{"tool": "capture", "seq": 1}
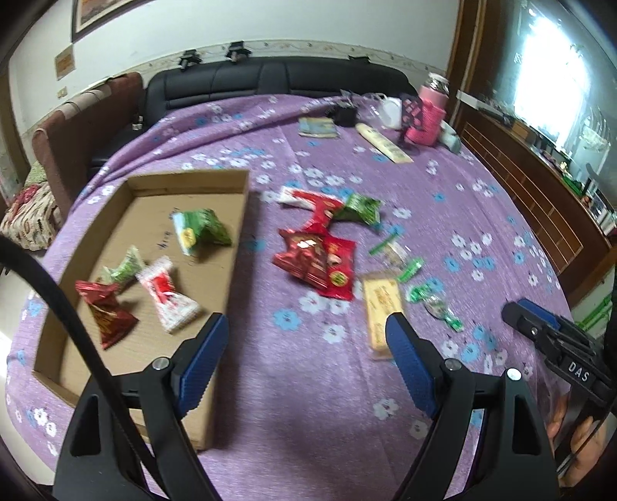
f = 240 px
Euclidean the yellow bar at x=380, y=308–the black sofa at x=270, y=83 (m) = 1.440
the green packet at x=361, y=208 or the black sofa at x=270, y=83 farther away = black sofa
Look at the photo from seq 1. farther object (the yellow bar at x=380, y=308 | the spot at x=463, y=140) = spot at x=463, y=140
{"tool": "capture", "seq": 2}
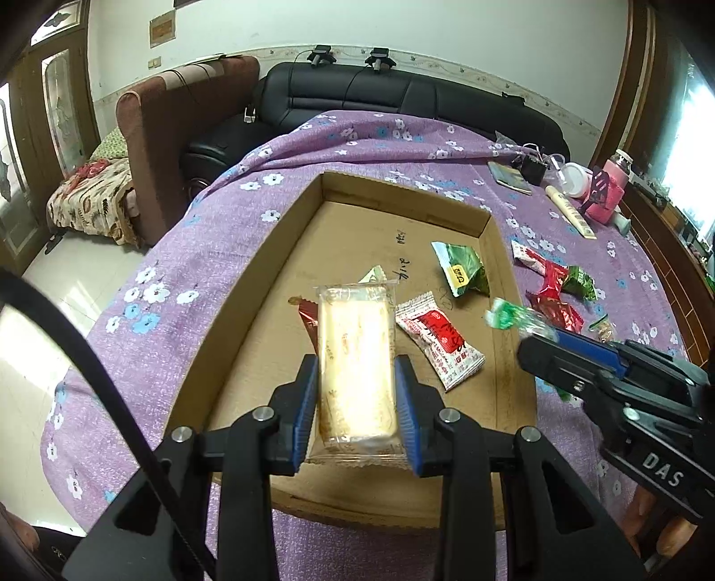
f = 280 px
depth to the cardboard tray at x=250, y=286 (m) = 0.191
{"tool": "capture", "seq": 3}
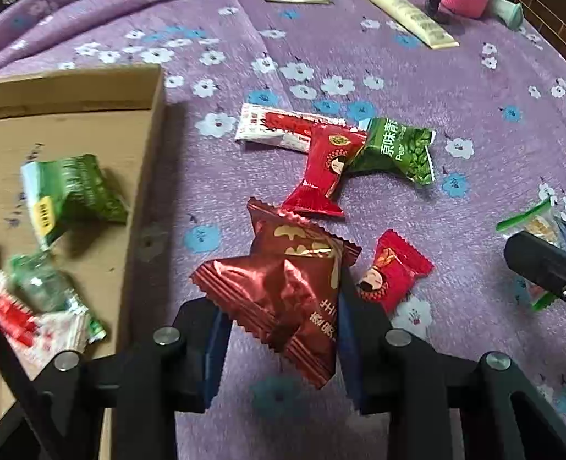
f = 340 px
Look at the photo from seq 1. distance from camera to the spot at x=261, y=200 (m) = 0.300
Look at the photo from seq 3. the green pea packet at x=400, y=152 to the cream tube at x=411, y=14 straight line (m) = 0.242
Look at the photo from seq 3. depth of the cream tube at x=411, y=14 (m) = 0.306
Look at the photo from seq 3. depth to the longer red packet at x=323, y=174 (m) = 0.185
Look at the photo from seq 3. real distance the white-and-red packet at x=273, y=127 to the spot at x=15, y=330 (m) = 0.185
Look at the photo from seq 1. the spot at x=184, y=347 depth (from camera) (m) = 0.078
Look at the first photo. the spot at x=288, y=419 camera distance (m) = 0.145
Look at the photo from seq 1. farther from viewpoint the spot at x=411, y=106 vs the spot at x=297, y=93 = spot at x=297, y=93
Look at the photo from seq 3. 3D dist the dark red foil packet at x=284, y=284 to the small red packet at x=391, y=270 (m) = 0.082
